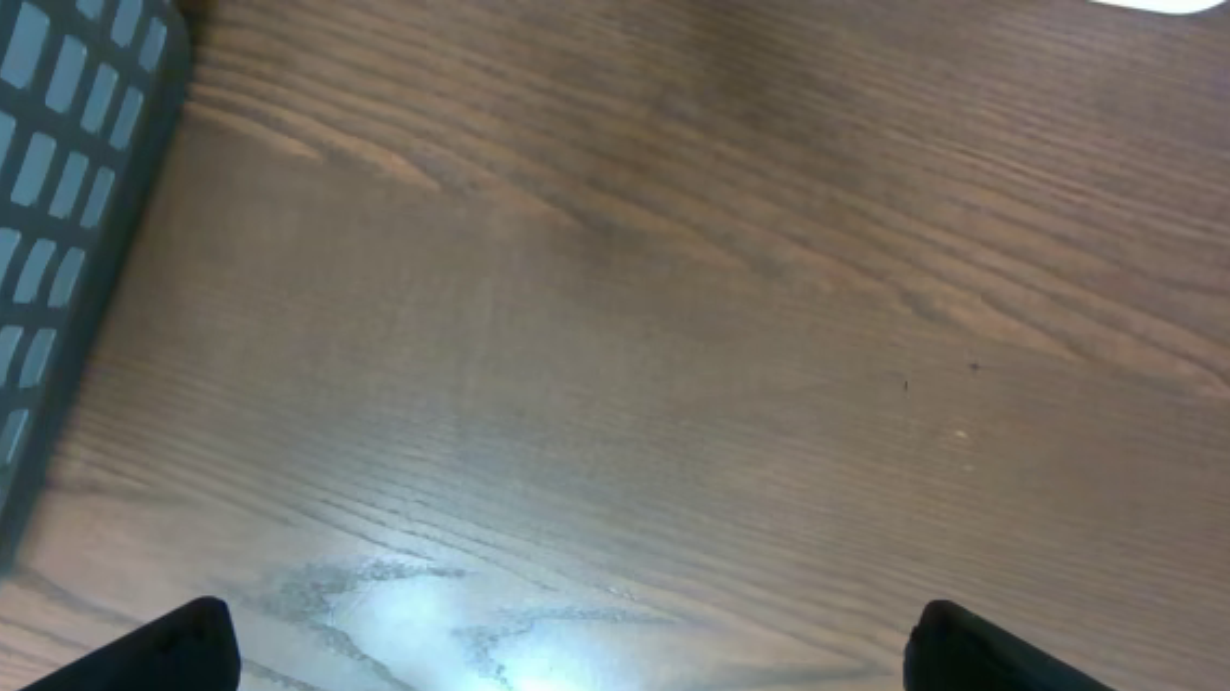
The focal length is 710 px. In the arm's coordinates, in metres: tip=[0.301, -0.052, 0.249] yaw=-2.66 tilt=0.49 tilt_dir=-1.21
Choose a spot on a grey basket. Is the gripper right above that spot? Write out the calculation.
Grey basket: at (29, 89)
Going straight down, the gripper lands at: (538, 471)
Gap right in the picture ≈ -0.176 m
Gap up in the picture ≈ 0.140 m
Picture right, in the arm's axes = (cos(yaw), sin(yaw)) = (cos(-2.66), sin(-2.66)) = (-0.886, -0.463)
Picture up, in the arm's axes = (-sin(yaw), cos(yaw)) = (0.463, -0.886)
Move = gap right × picture right + gap up × picture up = -0.176 × (-0.886, -0.463) + 0.140 × (0.463, -0.886) = (0.221, -0.043) m
Target = tip + move = (0.301, -0.052) + (0.221, -0.043) = (0.522, -0.095) m
Length of the move = √(0.221² + (-0.043)²) = 0.225 m
Lined up (within 0.02 m)? 0.225 ≥ 0.02, so no
